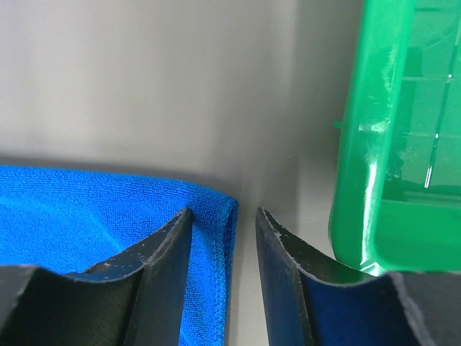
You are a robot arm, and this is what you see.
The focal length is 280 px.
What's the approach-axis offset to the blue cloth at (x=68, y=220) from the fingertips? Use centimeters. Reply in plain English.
The approach-axis offset between the TCP and the blue cloth at (x=68, y=220) is 0.9 centimeters.
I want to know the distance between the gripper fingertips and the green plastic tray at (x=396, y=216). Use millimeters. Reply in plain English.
The gap between the jaw tips and the green plastic tray at (x=396, y=216) is about 80 millimeters.
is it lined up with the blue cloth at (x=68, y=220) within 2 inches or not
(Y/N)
N
